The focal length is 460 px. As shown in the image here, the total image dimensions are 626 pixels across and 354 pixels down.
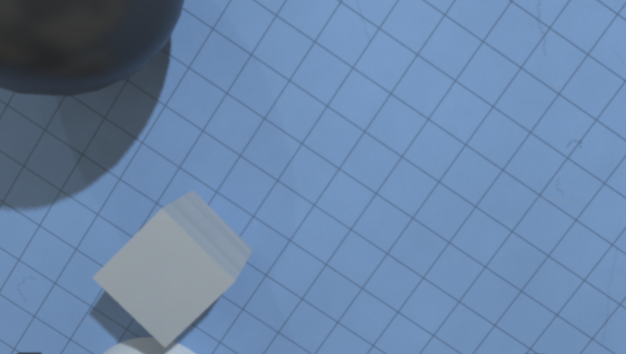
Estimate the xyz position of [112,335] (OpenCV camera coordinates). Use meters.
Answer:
(-0.068, 0.054, 0.159)

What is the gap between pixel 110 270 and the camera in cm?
12.6

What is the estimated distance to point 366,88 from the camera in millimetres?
143

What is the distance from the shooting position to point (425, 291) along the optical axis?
15.2 cm

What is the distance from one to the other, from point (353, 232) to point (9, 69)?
0.10 metres

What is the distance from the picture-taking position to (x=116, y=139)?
0.15 meters

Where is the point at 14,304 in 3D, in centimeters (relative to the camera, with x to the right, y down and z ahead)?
(-10.2, 4.3, 15.9)

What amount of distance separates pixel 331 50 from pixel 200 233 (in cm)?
6.8

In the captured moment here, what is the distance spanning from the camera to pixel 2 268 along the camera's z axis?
15.7cm

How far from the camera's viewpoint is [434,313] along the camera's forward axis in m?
0.15

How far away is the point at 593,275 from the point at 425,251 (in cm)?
5.4

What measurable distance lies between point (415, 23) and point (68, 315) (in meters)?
0.15

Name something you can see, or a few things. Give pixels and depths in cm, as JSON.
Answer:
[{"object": "block", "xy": [174, 266], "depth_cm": 12.5}, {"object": "ball", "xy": [55, 13], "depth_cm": 8.8}]

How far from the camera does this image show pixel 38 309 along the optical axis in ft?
0.52

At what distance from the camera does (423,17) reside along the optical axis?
13.9 cm
